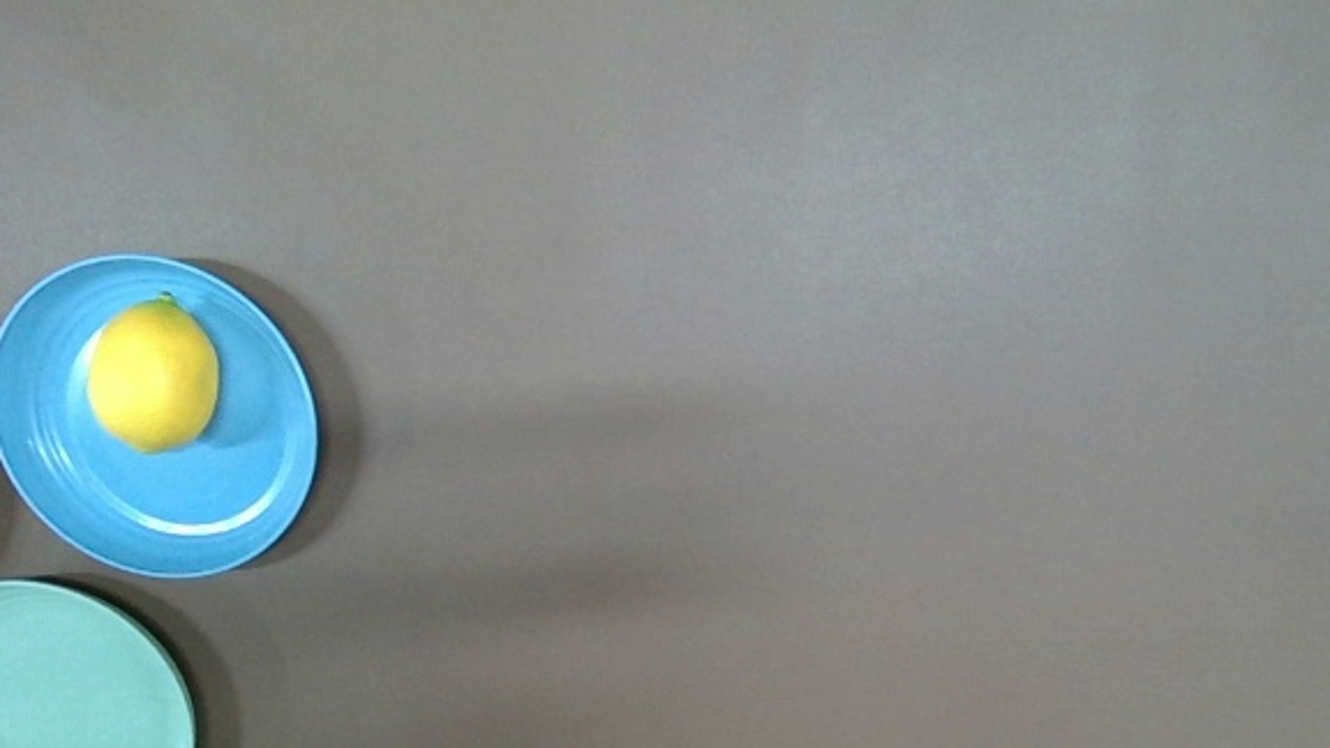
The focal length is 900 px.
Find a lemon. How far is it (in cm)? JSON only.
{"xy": [155, 368], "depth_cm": 49.3}
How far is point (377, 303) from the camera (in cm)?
54.2
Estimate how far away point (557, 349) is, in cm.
54.7
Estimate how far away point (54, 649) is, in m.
0.583
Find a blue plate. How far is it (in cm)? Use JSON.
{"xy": [188, 511], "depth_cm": 56.3}
